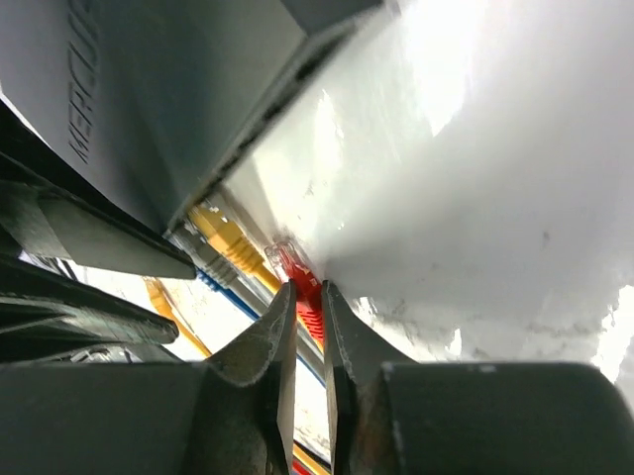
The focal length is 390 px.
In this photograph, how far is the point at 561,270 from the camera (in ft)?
0.28

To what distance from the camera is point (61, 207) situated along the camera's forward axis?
141 mm

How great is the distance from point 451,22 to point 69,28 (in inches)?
3.96

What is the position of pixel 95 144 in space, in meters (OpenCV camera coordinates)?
(-0.082, -0.035, 0.144)

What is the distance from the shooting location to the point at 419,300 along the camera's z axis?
0.402ft

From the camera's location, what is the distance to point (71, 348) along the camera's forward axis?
145mm

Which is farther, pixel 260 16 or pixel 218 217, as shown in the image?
pixel 218 217

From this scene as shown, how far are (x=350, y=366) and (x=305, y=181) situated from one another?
0.217 ft

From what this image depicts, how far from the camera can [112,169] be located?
148 millimetres

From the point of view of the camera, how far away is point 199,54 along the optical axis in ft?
0.26

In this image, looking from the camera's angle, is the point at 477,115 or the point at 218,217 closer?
the point at 477,115

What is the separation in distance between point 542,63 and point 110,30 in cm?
9.6

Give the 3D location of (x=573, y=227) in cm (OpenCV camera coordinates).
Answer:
(5.3, -0.2, 7.9)

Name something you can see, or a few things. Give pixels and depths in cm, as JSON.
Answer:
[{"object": "red plug", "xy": [290, 263], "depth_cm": 14.8}]

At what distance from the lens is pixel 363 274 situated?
0.436 ft

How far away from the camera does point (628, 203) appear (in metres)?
0.07

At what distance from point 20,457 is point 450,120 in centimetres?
8.5

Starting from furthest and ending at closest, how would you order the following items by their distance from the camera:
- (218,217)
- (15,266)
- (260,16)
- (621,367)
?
(218,217)
(15,266)
(621,367)
(260,16)
